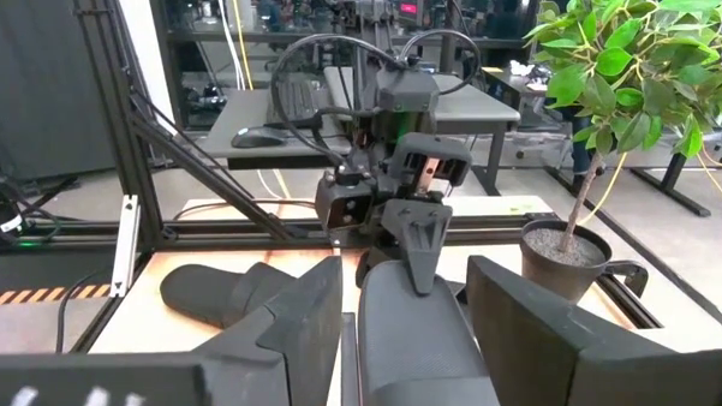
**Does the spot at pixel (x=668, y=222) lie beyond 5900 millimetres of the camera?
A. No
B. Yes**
A.

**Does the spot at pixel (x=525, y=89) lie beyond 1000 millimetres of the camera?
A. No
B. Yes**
B.

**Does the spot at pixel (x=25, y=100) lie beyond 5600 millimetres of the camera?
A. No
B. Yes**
A.

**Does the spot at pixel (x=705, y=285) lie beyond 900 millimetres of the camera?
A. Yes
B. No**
A.

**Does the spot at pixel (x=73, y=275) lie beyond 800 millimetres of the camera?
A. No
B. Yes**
A.

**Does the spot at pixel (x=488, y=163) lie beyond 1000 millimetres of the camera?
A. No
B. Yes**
B.

